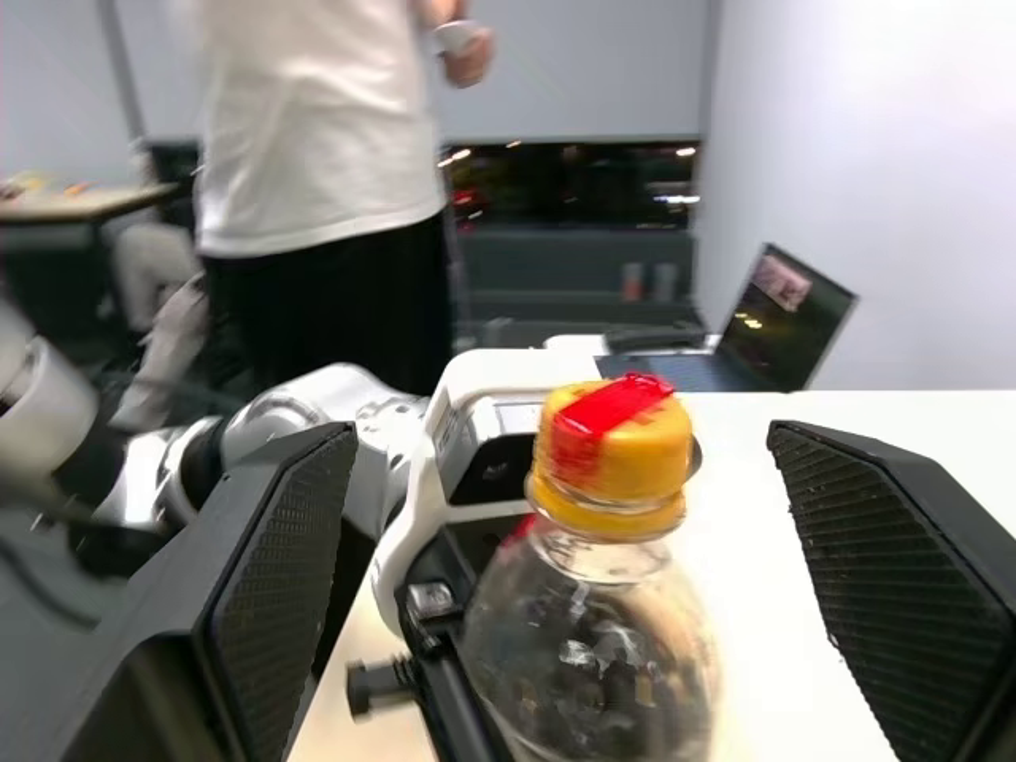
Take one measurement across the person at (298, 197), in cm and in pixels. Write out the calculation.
Real size ≈ 35.7 cm
Edges: (197, 197), (445, 197)
Size in pixels = 445 − 197 = 248 px
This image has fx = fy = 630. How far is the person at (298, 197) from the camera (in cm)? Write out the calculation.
Depth = focal length × real size / size in pixels = 630 × 35.7 / 248 = 90.7 cm
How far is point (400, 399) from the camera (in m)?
0.315
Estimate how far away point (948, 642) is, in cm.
6.5
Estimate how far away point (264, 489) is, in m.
0.074
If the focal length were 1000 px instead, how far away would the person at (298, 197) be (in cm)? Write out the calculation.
Depth = focal length × real size / size in pixels = 1000 × 35.7 / 248 = 144.0 cm
